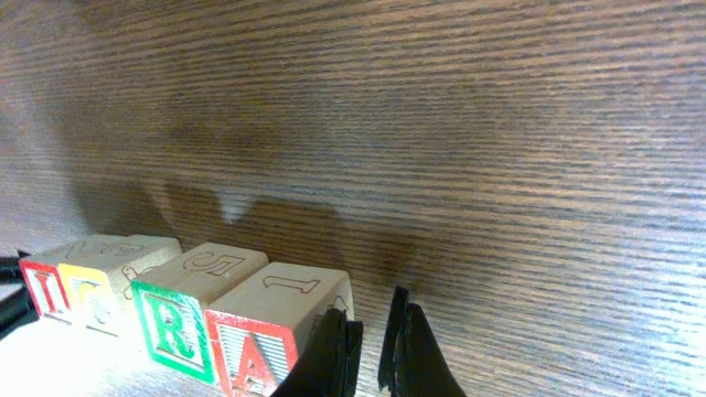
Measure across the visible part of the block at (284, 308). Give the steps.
Real span ~ 4.2 cm
Edge pixels: (218, 369), (329, 269)
Span in the image = sqrt((329 - 218)**2 + (369 - 269)**2) = 149 px
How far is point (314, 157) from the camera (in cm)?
10.5
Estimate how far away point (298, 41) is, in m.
0.10
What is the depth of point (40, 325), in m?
0.23
